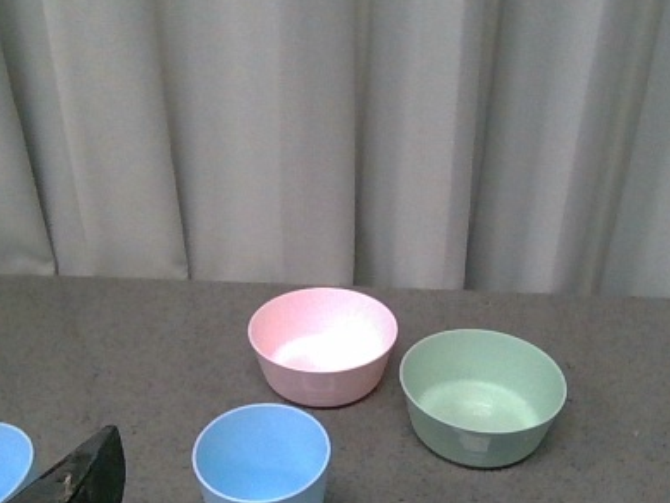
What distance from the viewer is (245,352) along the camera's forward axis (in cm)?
59.4

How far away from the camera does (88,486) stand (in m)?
0.084

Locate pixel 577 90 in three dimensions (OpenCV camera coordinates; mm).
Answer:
(211, -140, 603)

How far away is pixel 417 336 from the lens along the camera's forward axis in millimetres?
614

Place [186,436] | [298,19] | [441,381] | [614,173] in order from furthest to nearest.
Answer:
[614,173]
[298,19]
[441,381]
[186,436]

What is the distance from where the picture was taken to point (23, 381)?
55.9 centimetres

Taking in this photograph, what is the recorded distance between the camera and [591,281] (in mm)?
729

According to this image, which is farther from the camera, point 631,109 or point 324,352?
point 631,109

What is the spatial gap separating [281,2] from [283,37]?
0.027 meters

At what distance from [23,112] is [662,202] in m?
0.616

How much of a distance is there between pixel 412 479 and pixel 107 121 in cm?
40.0

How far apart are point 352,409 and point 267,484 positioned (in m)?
0.119

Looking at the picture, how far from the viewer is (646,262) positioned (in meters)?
0.700

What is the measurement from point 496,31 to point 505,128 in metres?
0.089

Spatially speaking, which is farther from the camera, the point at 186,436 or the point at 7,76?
the point at 7,76

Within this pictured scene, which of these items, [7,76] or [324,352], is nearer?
[324,352]

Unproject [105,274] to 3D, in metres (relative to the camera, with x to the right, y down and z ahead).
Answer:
(-0.237, 0.024, 0.708)

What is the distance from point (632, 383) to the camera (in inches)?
21.79

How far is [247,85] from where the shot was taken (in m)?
0.608

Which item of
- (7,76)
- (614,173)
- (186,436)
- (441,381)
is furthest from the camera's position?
(614,173)

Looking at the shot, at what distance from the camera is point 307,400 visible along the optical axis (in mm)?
519

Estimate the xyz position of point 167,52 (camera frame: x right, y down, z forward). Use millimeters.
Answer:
(-147, -175, 613)

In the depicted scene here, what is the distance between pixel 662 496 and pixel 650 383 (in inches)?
5.07
